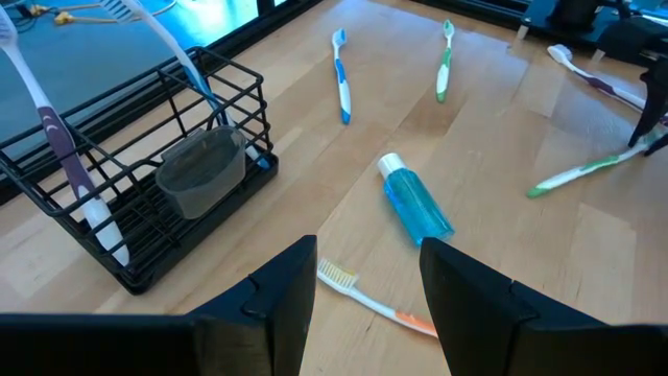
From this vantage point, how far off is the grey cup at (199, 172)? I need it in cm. Maybe 21.1 centimetres.
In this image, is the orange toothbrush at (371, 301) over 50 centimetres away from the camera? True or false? False
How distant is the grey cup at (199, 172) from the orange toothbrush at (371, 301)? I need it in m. I get 0.148 metres.
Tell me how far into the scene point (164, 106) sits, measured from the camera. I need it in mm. It's about 377 millimetres away.
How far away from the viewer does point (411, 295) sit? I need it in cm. Approximately 25.4 centimetres.
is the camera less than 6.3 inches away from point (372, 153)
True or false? False
